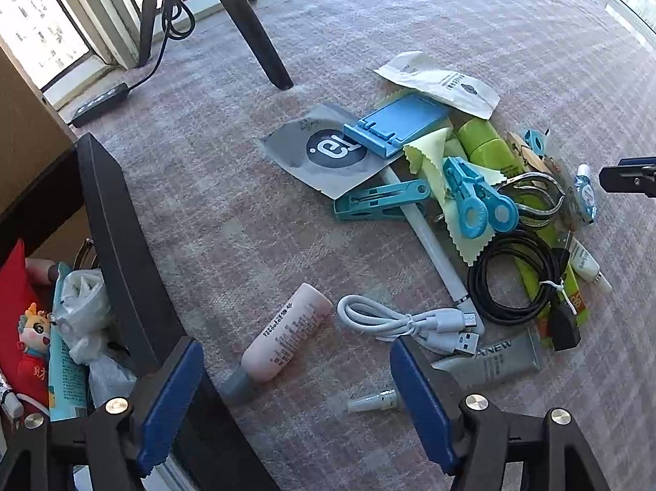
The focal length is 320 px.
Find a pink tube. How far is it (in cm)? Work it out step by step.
Position in the image: (284, 338)
Edges: (258, 334), (290, 361)
Size in the image = √((290 - 258)² + (361 - 334)²) = 42 px
Real size ≈ 2.0 cm
Depth = focal length · real size / size in the image = 320 · 2.0 / 42 = 15.2 cm
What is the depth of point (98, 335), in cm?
13.4
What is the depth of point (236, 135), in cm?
21.2
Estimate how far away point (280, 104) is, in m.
0.216
